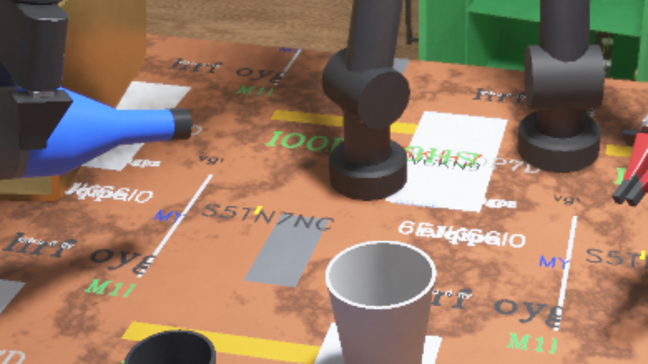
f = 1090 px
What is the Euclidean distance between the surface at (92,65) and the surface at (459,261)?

46.2 cm

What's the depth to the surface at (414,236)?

109.6 cm

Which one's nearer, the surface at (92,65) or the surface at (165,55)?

the surface at (92,65)

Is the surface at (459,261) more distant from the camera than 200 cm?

no

